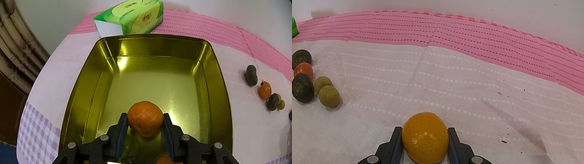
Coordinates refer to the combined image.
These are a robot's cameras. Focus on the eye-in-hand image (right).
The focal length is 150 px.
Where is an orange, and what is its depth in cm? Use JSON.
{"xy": [425, 140], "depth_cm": 9.9}
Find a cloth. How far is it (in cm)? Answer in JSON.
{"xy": [471, 86], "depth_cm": 16.5}
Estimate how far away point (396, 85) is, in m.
0.165
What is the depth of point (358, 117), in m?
0.139
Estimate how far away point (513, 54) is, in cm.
21.4
